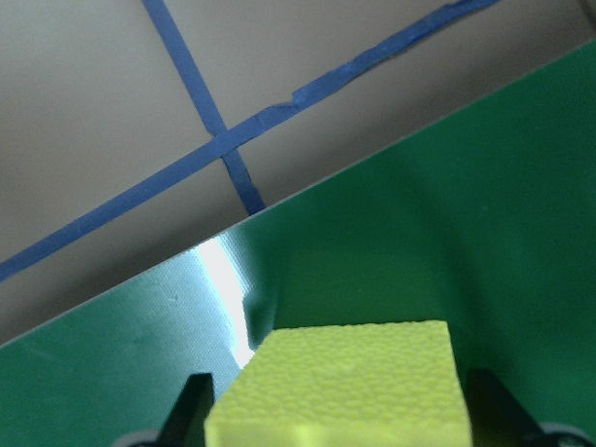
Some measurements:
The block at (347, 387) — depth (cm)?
12 cm.
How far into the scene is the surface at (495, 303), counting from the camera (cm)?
14 cm.
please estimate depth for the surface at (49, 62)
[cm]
24 cm.
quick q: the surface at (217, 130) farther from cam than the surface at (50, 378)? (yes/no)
Yes.
